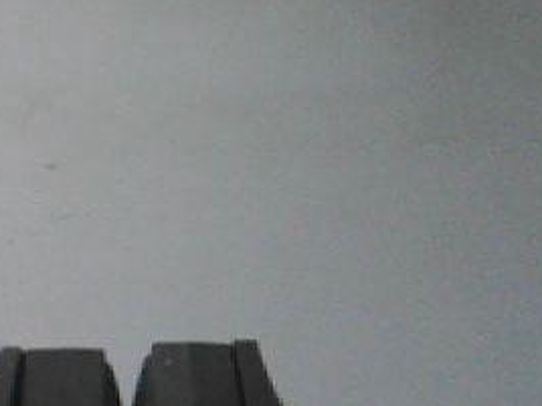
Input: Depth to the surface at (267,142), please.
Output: About 6.8 ft.
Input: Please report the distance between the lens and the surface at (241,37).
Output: Approximately 8.4 ft.
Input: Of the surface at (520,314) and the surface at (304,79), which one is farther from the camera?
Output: The more distant is the surface at (304,79).
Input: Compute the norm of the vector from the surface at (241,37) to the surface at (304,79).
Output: About 1.0 ft.
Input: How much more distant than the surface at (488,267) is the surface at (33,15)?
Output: Just about 2.9 ft.
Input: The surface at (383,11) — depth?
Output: About 9.1 ft from the camera.
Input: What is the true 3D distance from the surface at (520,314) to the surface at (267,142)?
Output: Straight line: 2.2 ft.
